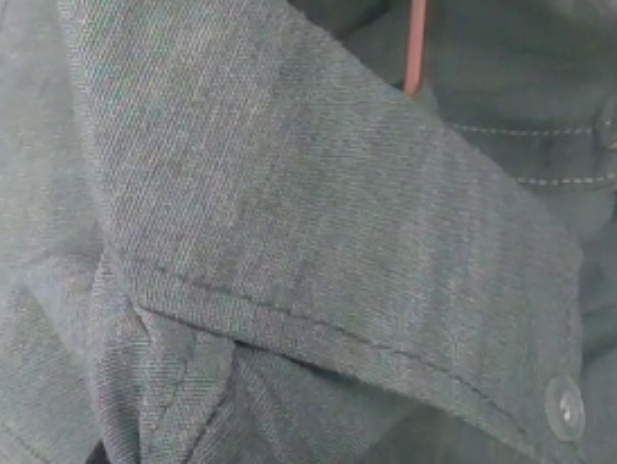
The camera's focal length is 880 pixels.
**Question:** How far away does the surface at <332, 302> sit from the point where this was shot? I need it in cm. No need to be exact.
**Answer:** Roughly 12 centimetres.

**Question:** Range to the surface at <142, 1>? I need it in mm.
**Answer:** The camera is 104 millimetres from the surface at <142, 1>.

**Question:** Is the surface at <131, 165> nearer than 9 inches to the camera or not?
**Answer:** Yes

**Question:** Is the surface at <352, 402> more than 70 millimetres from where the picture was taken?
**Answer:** Yes

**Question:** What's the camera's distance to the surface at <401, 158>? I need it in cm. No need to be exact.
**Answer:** Approximately 13 centimetres.

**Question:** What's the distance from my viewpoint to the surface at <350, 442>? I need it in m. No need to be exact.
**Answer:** Looks like 0.12 metres.

